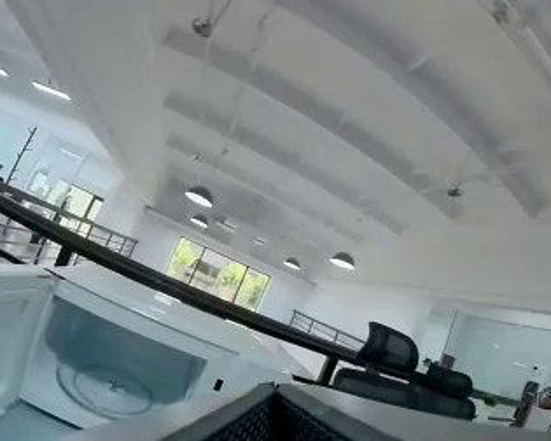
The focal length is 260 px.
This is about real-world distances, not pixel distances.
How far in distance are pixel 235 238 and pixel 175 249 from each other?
1337mm

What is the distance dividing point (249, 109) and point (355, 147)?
1.733m

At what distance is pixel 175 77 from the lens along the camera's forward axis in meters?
3.882

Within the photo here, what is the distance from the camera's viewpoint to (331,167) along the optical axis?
454.8 cm

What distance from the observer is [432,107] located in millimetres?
2537

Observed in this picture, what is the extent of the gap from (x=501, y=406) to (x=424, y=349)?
3.170m

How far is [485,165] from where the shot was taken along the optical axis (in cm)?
275.4

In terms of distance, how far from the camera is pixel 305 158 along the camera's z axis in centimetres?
462.8

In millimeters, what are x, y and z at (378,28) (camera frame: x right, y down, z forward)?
(978, -1882, 2235)

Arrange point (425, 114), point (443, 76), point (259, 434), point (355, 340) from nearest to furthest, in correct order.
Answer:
point (259, 434)
point (443, 76)
point (425, 114)
point (355, 340)

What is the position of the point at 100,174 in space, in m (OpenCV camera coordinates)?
(-3.143, -0.914, 4.306)

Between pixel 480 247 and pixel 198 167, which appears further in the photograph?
pixel 198 167

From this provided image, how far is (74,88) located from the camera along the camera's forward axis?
260.8 centimetres

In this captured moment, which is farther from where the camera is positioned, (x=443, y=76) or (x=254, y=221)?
(x=254, y=221)

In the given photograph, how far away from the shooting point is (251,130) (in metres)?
4.501

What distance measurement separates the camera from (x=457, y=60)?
6.861 feet

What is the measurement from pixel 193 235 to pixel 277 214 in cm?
196.4

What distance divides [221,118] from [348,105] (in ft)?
7.165

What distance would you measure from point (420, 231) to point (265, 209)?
3.406m

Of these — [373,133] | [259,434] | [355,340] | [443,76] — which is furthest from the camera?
[355,340]

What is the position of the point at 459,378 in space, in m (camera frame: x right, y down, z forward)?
(1.177, 0.967, 1.281)

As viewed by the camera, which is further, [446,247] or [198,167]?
[198,167]

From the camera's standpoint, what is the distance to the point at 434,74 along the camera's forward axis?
7.785ft
